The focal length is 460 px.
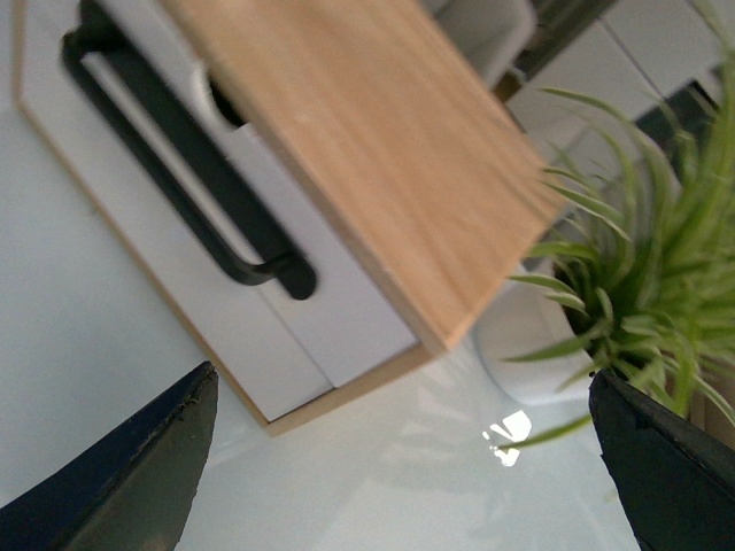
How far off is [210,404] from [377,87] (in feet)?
0.821

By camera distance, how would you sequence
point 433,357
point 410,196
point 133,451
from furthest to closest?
point 410,196 > point 433,357 > point 133,451

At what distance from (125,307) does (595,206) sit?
14.52 inches

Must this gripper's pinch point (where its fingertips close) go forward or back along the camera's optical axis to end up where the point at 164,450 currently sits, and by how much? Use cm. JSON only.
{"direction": "back", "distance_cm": 2.4}

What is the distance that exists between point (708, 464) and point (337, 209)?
17.3 centimetres

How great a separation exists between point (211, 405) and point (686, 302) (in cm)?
43.9

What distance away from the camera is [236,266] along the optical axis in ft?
0.741

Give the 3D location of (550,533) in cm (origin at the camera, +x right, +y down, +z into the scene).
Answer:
(20.1, 27.8, 49.8)

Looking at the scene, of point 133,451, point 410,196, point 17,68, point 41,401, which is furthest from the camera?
point 17,68

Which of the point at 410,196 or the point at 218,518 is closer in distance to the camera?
the point at 410,196

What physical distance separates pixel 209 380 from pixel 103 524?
0.034 metres

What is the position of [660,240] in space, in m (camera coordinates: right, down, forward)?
(0.271, -0.037, 0.419)

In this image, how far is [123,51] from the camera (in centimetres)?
24.2

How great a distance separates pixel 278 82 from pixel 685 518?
0.235 meters

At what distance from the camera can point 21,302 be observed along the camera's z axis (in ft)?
0.997

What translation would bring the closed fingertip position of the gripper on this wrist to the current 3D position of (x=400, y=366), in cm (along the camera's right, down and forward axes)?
(0.9, 2.2, 13.6)

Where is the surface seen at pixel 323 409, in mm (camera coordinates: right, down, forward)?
(-29, 82, 293)

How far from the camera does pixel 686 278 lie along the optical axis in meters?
0.406

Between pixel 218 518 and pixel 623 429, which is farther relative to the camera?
pixel 218 518

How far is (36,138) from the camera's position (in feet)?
1.171

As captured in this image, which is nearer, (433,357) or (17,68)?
(433,357)

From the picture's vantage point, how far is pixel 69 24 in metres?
0.270

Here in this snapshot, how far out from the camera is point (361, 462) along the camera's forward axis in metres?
0.401

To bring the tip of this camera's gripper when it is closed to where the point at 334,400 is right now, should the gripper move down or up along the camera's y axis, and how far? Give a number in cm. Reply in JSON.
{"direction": "down", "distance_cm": 5.1}

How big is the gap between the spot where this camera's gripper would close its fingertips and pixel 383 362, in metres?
0.145

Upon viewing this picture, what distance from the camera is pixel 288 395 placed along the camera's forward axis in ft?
1.019

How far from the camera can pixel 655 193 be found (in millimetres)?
418
